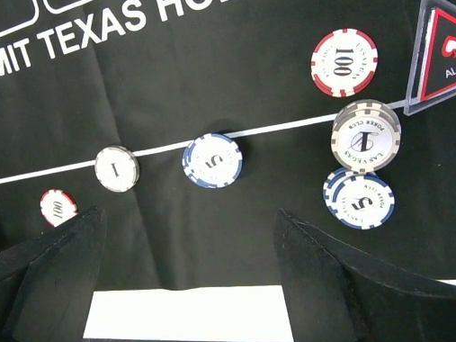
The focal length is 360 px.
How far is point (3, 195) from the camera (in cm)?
35.8
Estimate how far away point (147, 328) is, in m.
0.352
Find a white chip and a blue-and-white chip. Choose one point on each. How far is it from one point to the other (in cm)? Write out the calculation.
White chip: pixel (117, 167), depth ≈ 30.0 cm
Blue-and-white chip: pixel (212, 157), depth ≈ 25.4 cm
Difference in the image plane ≈ 7.9 cm
Depth difference = 30.0 - 25.4 = 4.6 cm
Distance = √(difference in the image plane² + depth difference²) = √(7.9² + 4.6²) = 9.1 cm
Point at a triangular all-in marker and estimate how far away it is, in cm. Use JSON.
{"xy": [448, 61], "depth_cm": 20.7}
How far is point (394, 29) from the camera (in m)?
0.218
